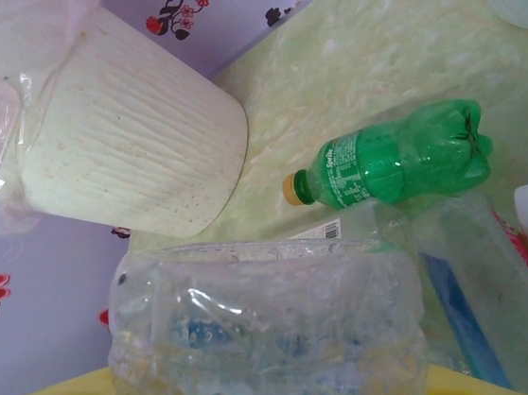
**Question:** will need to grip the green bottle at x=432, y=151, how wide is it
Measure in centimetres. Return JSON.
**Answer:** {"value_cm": 5.5}

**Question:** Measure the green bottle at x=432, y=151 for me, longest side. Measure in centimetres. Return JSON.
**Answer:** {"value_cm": 15.8}

